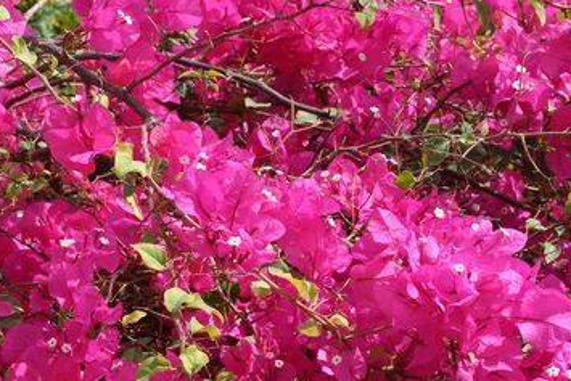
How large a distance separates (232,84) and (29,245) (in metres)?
0.48

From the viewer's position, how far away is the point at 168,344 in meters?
1.07

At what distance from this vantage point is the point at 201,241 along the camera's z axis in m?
0.92

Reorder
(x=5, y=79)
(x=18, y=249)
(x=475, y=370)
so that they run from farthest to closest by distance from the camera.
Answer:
1. (x=5, y=79)
2. (x=18, y=249)
3. (x=475, y=370)

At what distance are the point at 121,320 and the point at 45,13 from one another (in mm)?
2642

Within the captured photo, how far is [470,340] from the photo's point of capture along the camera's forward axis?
904 mm

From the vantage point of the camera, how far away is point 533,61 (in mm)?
1393

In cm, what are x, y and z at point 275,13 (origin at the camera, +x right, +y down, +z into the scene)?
(-1, -22, 140)

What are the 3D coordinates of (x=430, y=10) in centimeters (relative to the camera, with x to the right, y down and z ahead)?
(21, -26, 159)

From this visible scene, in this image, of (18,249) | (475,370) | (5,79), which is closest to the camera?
(475,370)

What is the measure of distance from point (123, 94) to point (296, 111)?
274 millimetres

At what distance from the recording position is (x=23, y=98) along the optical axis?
4.41ft

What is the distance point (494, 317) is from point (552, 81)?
562 millimetres

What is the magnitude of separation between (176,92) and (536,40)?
468 millimetres

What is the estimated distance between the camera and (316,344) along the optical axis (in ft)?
3.32

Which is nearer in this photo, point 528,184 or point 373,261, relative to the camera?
point 373,261

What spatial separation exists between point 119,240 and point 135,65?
12.8 inches

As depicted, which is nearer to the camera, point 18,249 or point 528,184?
point 18,249

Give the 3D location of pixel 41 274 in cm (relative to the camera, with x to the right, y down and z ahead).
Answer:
(-25, 8, 109)

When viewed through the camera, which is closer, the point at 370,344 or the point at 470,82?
the point at 370,344

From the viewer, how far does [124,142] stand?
1.07 meters

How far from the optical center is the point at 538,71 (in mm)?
1403

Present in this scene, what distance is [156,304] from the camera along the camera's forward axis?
1073 mm
